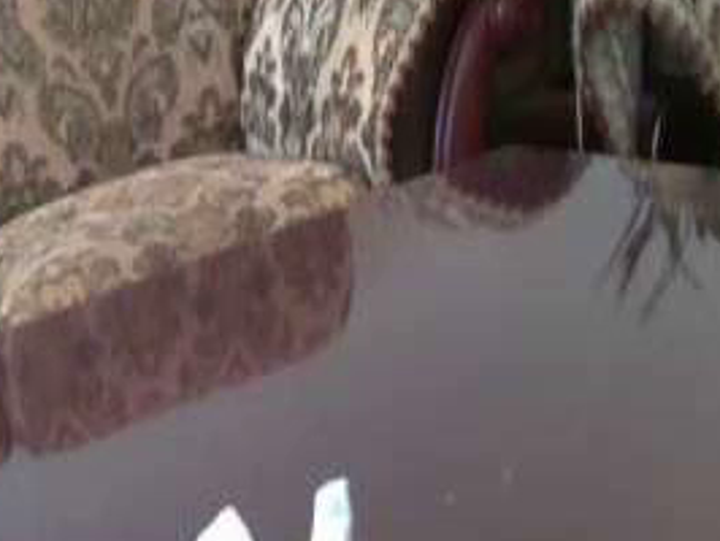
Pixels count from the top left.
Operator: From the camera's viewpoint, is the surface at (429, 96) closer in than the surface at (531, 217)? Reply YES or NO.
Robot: NO.
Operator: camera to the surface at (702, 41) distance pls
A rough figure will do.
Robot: 107 centimeters.
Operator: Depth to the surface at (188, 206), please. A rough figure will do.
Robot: 116 centimeters.
